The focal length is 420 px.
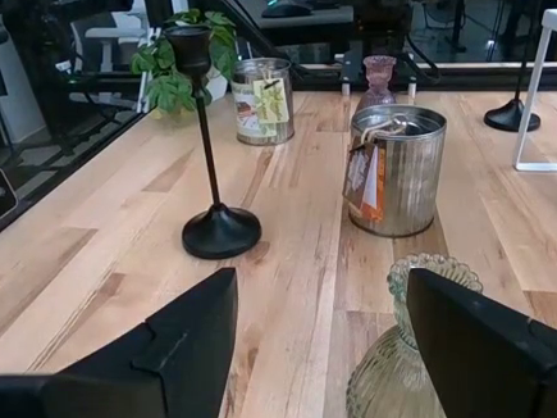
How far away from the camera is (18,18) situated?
2.181 feet

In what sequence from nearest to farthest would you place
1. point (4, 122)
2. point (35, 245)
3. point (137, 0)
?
point (35, 245), point (4, 122), point (137, 0)

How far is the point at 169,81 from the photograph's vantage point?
0.602 metres

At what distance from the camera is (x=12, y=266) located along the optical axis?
0.353 metres

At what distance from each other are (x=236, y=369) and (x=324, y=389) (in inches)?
2.14

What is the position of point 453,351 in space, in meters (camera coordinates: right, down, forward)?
(0.035, 0.029, 0.081)

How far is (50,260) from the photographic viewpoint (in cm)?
35.5

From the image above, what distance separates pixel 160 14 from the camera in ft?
2.328

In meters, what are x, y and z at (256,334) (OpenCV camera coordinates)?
(-0.014, 0.083, 0.273)

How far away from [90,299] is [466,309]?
0.297m

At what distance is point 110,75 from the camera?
2.405ft

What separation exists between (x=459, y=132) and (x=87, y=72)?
640 mm

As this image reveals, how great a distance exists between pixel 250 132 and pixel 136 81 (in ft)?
1.026

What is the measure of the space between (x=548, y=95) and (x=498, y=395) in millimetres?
715

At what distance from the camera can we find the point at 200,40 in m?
0.271

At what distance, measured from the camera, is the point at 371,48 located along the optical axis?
2.157 feet

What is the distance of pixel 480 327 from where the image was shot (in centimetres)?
7.1

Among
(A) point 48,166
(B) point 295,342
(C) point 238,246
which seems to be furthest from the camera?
(A) point 48,166

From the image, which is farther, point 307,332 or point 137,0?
point 137,0

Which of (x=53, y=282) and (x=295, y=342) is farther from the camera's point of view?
(x=53, y=282)

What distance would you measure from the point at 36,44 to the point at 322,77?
0.482 meters

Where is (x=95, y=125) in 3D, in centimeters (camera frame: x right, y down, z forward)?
(-27.7, -12.7, 63.6)

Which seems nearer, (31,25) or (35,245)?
(35,245)
